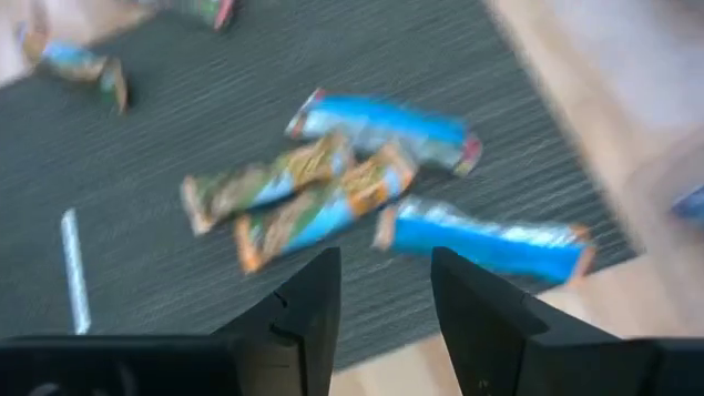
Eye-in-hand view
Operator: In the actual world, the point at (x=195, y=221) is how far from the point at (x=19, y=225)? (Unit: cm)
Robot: 17.4
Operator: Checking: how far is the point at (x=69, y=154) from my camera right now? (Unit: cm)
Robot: 32.9
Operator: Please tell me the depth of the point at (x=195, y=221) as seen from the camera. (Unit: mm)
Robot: 289
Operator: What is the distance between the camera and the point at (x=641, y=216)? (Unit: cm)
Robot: 23.6
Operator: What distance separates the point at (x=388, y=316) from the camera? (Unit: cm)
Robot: 25.0
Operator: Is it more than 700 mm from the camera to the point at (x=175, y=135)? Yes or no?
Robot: No.
